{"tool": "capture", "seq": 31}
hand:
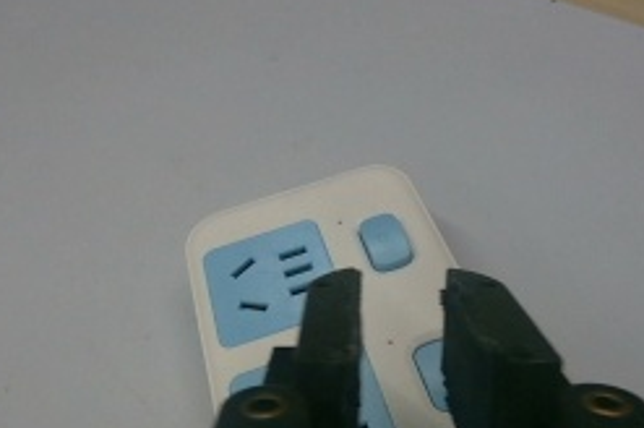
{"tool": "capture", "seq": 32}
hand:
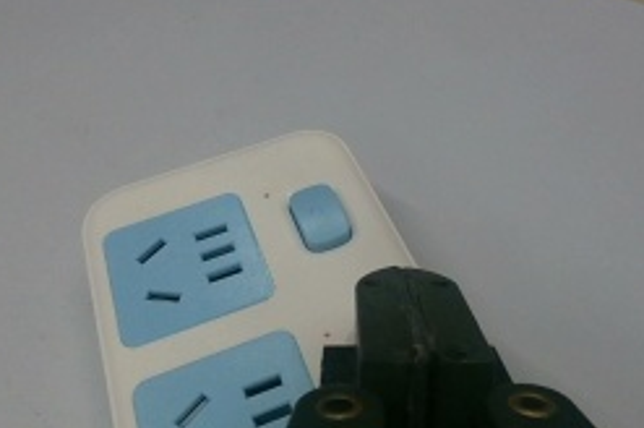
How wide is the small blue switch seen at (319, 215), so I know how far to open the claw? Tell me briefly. The true width of the small blue switch seen at (319, 215) is 11 mm.
